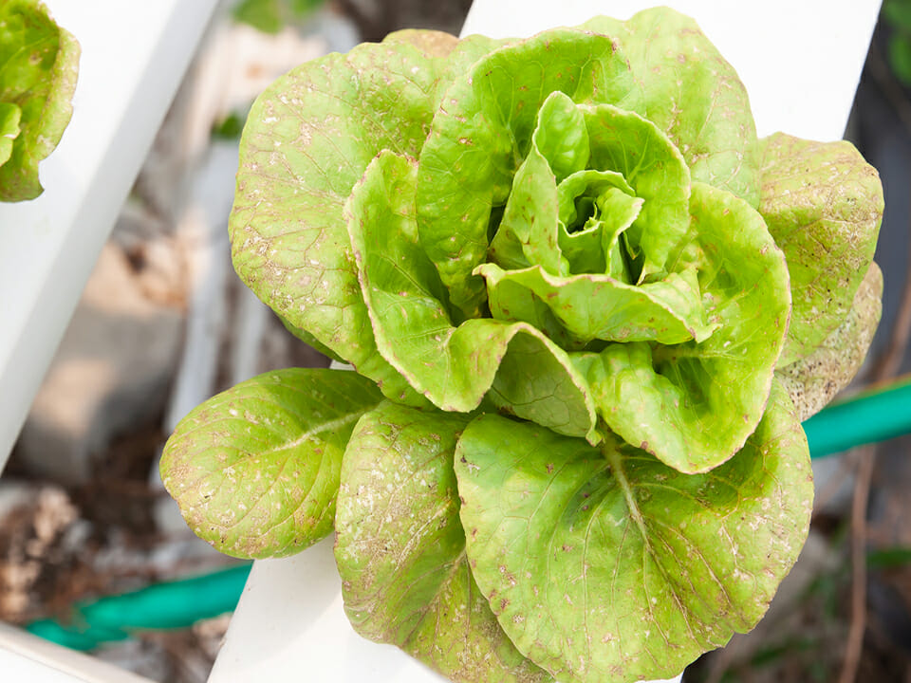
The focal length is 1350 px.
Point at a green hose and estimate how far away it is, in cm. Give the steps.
Pixel: (147, 609)
Edge pixels: (27, 630), (246, 581)
Size in the image = √((246 − 27)² + (630 − 581)²) = 224 px
Real size ≈ 8.7 cm
Depth = focal length × real size ÷ size in the image = 1350 × 8.7 ÷ 224 = 52.4 cm
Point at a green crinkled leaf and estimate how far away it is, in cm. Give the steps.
Pixel: (318, 188)
Edge pixels: (301, 327), (355, 48)
Size in the image = √((355 − 301)² + (327 − 48)²) = 284 px
Real size ≈ 7.8 cm
Depth = focal length × real size ÷ size in the image = 1350 × 7.8 ÷ 284 = 37.1 cm
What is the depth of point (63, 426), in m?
0.645
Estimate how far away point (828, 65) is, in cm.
46.5
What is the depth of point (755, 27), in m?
0.467
